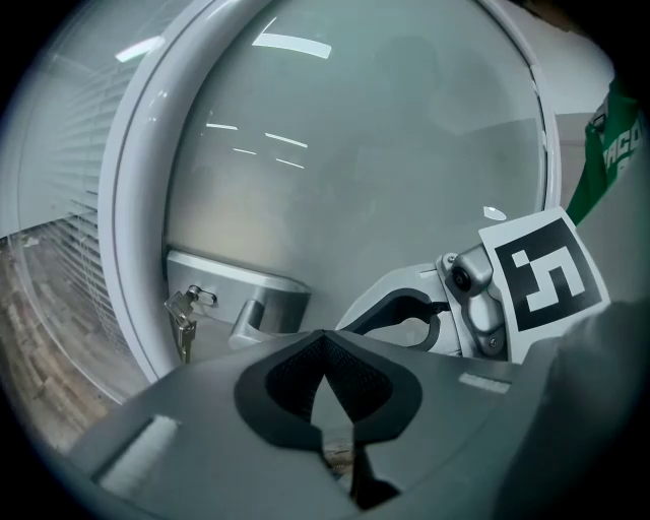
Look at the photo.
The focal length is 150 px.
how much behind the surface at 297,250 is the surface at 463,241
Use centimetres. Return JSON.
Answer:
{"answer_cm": 4.3}
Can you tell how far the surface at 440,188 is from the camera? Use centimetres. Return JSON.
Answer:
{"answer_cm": 15.8}
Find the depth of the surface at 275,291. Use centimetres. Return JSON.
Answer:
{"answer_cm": 15.8}
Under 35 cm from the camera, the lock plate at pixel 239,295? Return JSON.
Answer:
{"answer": true}
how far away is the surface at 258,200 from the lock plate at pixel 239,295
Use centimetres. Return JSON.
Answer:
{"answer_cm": 10.0}
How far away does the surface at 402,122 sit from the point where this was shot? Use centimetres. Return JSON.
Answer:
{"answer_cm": 12.5}
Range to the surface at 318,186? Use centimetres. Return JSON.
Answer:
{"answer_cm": 13.7}
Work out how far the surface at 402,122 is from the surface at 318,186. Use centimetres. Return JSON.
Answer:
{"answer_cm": 12.2}
